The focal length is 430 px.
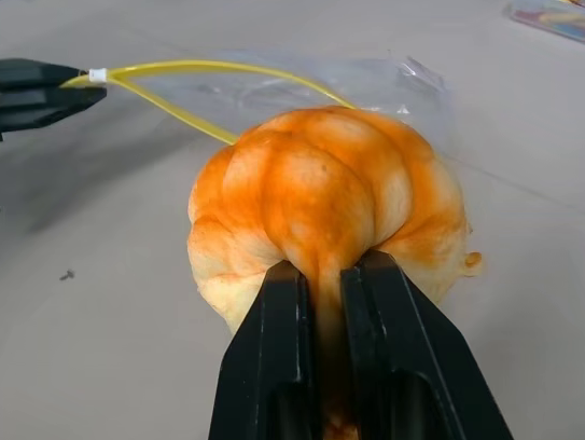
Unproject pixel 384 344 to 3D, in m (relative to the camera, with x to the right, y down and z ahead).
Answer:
(0.014, 0.019, 0.063)

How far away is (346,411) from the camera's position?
7.2 cm

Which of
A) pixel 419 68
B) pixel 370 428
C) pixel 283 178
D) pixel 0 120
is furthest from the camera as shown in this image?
pixel 419 68

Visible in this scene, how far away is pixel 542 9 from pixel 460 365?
15.89 inches

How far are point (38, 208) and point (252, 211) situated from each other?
9.08 inches

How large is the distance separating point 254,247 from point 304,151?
23 millimetres

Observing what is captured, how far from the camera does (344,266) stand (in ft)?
0.261

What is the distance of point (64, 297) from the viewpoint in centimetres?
21.7

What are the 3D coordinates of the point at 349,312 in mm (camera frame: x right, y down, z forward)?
(9, 15, 68)

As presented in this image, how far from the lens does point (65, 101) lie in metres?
0.228

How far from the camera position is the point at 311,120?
0.326 feet

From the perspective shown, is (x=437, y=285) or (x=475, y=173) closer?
(x=437, y=285)

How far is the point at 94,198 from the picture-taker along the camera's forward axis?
0.867 feet

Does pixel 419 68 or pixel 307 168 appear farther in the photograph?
pixel 419 68

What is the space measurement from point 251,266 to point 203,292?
0.022 metres

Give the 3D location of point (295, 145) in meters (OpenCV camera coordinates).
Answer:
(0.001, -0.016, 0.090)

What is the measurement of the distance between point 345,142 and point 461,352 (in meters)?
0.049

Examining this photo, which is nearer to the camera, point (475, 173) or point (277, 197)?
point (277, 197)

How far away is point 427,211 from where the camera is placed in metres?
0.101

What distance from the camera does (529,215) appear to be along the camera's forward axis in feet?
0.737

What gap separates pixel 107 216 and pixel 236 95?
127 millimetres

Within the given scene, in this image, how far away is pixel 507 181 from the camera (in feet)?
0.792

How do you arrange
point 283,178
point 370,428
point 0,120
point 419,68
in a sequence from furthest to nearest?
point 419,68
point 0,120
point 283,178
point 370,428
